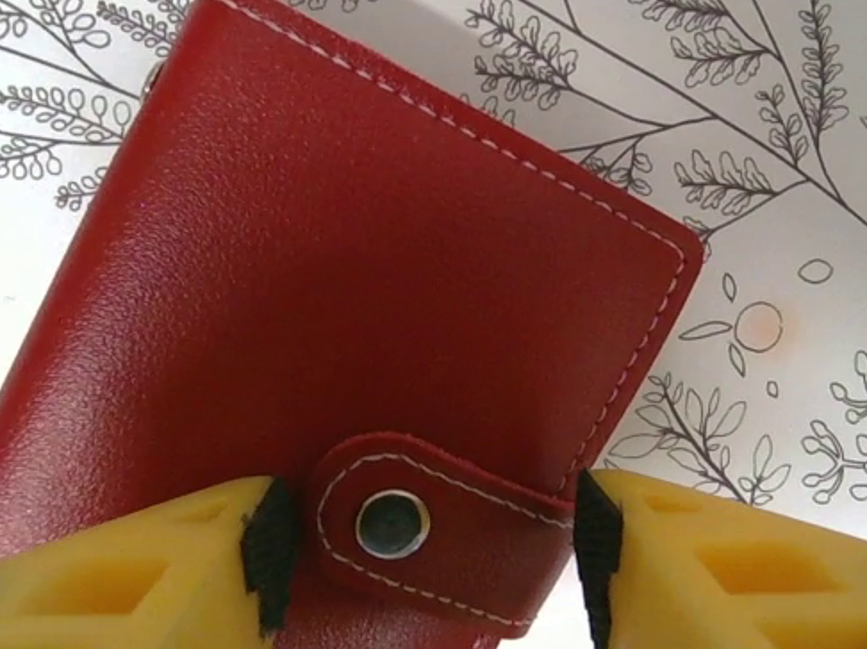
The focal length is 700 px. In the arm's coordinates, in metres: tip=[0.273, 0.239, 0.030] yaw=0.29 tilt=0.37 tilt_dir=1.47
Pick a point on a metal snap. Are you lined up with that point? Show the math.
Metal snap: at (393, 525)
Where the gripper would land: (433, 503)
Offset right in the picture ≈ -0.006 m
Offset up in the picture ≈ -0.001 m
Picture right, in the arm's axes = (cos(yaw), sin(yaw)) = (cos(0.29), sin(0.29)) = (0.958, 0.286)
Picture up, in the arm's axes = (-sin(yaw), cos(yaw)) = (-0.286, 0.958)
Move = offset right × picture right + offset up × picture up = -0.006 × (0.958, 0.286) + (-0.001) × (-0.286, 0.958) = (-0.005, -0.003) m
Target = tip + move = (0.273, 0.239) + (-0.005, -0.003) = (0.268, 0.236) m
Length of the move = √((-0.005)² + (-0.003)²) = 0.006 m
Lined up (within 0.02 m)? 0.006 < 0.02, so yes
